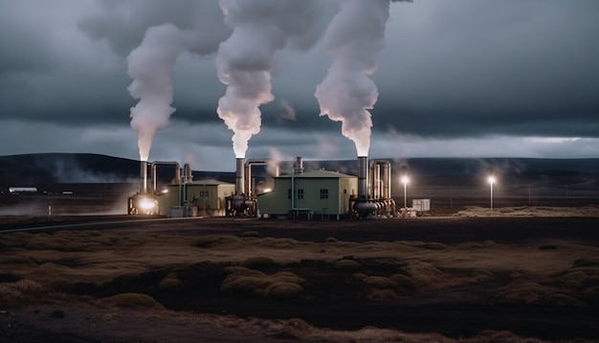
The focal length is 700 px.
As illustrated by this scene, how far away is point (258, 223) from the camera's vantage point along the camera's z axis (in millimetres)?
70125

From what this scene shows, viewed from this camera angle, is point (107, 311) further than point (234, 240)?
No

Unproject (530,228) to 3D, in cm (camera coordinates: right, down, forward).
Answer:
(1961, 483, 5959)

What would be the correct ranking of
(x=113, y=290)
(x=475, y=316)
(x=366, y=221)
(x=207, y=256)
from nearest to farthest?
1. (x=475, y=316)
2. (x=113, y=290)
3. (x=207, y=256)
4. (x=366, y=221)

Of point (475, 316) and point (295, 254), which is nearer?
point (475, 316)

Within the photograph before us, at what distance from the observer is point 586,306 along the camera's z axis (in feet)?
86.3

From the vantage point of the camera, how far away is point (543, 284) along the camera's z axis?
31.3 meters

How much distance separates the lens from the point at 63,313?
23781 mm

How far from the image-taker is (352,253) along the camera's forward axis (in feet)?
144

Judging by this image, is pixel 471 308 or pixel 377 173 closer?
pixel 471 308

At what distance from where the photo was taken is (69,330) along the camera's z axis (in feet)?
70.6

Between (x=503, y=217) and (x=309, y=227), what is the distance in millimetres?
24424

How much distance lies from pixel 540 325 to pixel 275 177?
56582 millimetres

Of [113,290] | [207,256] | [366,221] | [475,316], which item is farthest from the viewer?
[366,221]

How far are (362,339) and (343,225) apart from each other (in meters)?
46.3

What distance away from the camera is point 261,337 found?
20.9 m

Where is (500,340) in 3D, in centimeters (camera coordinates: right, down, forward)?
(581, 487, 2027)

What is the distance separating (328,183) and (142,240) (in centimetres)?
2847

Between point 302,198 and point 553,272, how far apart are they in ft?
146

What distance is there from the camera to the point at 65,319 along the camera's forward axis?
23.2 metres

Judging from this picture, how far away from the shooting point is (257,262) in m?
37.6

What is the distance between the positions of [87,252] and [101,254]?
1.84 meters

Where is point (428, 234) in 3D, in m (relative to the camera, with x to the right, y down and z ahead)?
(10.34, 5.04, 56.44)
